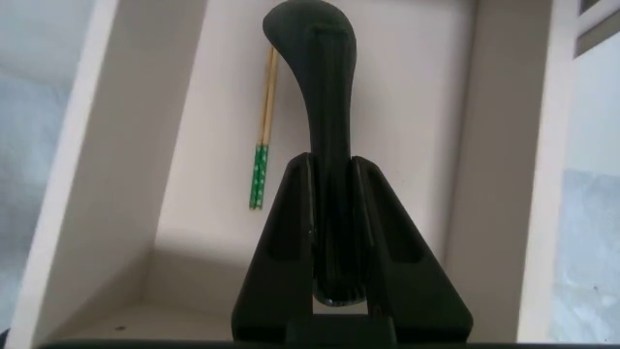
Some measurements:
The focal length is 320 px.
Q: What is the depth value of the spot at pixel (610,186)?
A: The spot at pixel (610,186) sits 27.4 inches from the camera.
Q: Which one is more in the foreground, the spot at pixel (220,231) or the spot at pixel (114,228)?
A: Looking at the spot at pixel (220,231) and the spot at pixel (114,228), what sits nearer the lens is the spot at pixel (114,228).
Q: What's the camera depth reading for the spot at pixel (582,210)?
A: The scene depth at the spot at pixel (582,210) is 27.4 inches.
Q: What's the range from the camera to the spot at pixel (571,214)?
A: The z-distance from the camera to the spot at pixel (571,214) is 27.4 inches.
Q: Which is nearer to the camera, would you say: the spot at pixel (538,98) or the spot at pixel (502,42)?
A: Between the spot at pixel (502,42) and the spot at pixel (538,98), the nearer to the camera turns out to be the spot at pixel (538,98).
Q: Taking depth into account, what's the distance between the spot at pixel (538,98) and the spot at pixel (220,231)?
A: The 3D distance between the spot at pixel (538,98) and the spot at pixel (220,231) comes to 12.8 inches.
